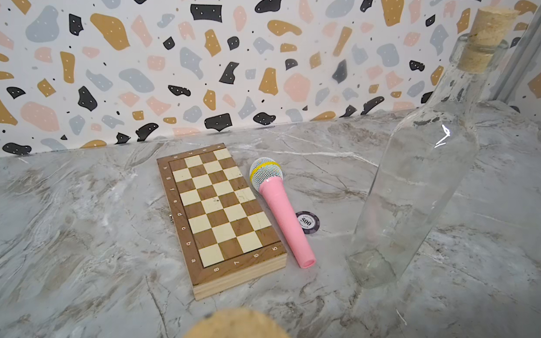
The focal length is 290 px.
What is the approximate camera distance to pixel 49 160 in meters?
0.500

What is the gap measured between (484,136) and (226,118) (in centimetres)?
51.2

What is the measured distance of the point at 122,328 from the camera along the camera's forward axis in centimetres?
30.0

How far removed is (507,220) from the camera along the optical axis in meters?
0.464

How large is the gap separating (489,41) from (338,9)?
0.390 m

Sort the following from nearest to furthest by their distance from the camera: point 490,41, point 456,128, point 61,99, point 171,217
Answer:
point 490,41 < point 456,128 < point 171,217 < point 61,99

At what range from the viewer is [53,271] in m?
0.343

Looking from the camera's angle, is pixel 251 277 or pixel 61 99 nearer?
pixel 251 277

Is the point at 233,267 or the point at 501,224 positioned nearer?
the point at 233,267

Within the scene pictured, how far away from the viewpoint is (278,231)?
0.414m

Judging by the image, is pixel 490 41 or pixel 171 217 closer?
pixel 490 41

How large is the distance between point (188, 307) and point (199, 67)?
393 millimetres

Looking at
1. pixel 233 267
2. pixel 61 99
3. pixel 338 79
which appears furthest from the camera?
pixel 338 79

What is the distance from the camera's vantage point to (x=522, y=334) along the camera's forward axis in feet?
1.113

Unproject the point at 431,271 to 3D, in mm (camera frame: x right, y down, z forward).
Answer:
(203, 125, 389)

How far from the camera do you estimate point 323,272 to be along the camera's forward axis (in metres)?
0.374

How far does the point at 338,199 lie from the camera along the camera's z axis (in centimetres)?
47.3

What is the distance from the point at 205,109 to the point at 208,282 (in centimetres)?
36.2

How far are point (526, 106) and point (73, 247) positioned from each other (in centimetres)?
93.8

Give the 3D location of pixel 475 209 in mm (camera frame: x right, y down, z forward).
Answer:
(307, 60, 478)

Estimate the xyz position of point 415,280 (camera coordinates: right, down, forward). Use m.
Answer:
(0.179, 0.132, 0.377)

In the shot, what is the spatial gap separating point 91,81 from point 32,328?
38.0 centimetres

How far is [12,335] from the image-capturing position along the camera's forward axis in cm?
28.3
